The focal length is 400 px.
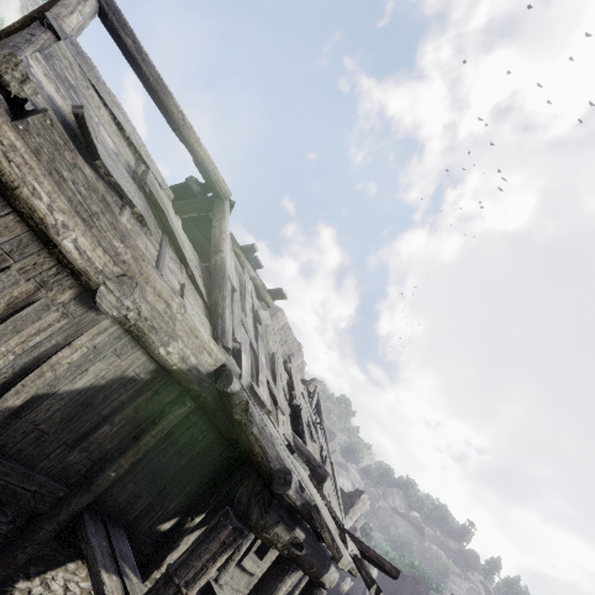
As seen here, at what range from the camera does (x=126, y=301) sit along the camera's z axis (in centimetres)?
513

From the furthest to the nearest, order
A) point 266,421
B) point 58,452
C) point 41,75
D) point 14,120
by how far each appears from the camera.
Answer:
point 266,421
point 58,452
point 41,75
point 14,120

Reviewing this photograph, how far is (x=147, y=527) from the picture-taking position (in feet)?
22.9

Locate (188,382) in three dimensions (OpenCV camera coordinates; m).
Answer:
(-1.75, 1.35, 6.31)

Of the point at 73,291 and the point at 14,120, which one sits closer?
the point at 14,120

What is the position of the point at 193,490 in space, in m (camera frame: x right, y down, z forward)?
(-1.97, 3.63, 7.46)

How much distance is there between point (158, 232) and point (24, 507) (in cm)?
417

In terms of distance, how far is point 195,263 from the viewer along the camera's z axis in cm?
748

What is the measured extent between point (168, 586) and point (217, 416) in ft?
8.99

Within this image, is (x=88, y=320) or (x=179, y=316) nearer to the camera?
(x=88, y=320)

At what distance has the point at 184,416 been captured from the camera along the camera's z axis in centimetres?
666

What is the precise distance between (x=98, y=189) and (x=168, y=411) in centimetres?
355

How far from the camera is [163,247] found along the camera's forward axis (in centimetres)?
606

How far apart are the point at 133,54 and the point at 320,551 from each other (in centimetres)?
1016

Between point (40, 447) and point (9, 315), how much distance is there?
76.6 inches

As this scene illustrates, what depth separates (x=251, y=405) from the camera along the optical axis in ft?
20.3

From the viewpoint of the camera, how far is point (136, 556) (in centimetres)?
701

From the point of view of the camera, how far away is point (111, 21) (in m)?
7.67

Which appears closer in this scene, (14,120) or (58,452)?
(14,120)

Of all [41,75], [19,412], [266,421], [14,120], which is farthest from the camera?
[266,421]

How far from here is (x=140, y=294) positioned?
5246 mm

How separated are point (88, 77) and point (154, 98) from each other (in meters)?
3.45

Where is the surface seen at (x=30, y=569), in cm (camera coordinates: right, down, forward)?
(-384, 390, 571)
